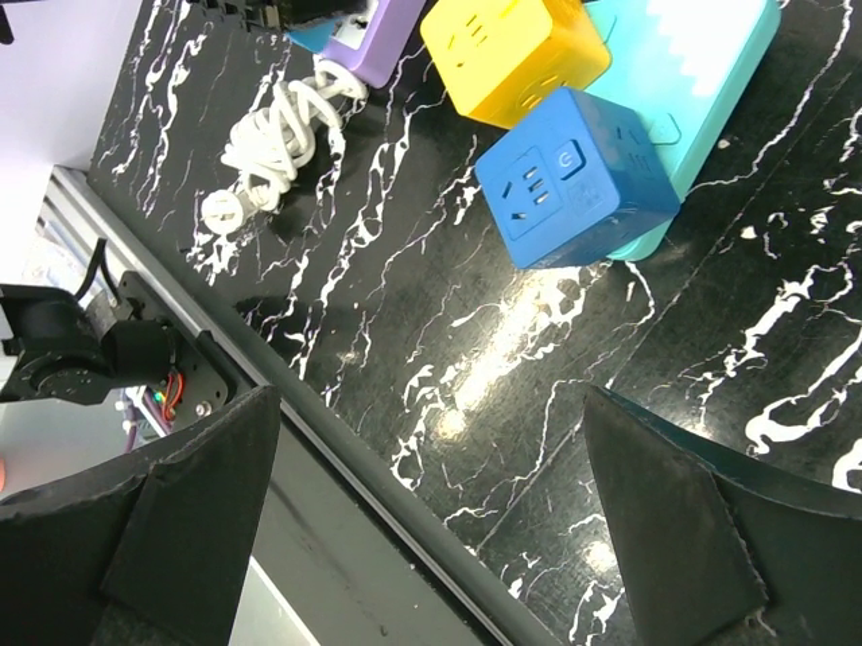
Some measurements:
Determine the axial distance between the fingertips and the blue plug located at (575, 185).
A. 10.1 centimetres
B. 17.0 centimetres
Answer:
A
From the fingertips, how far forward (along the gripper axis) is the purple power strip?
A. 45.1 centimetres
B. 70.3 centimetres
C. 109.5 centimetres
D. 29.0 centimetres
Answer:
D
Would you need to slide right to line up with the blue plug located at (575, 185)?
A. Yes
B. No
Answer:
A
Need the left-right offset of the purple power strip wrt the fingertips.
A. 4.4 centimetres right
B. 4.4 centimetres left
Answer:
B
